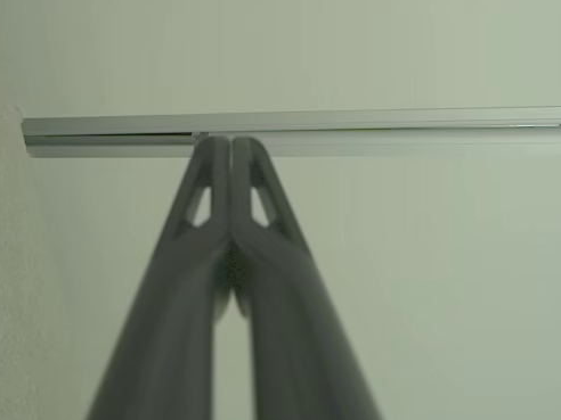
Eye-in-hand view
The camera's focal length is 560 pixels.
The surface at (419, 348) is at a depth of 983 mm.
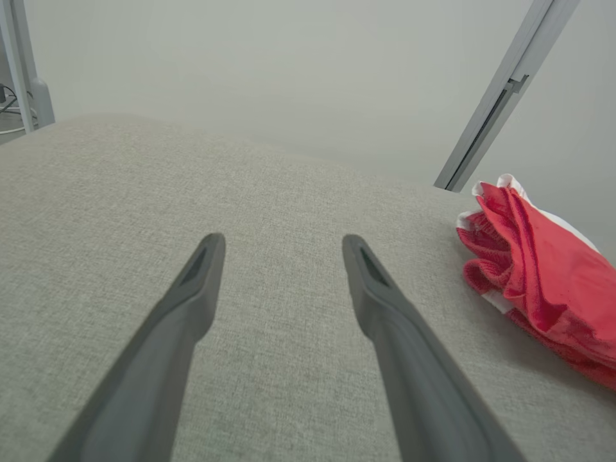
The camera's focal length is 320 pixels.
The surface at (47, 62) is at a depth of 691 mm.
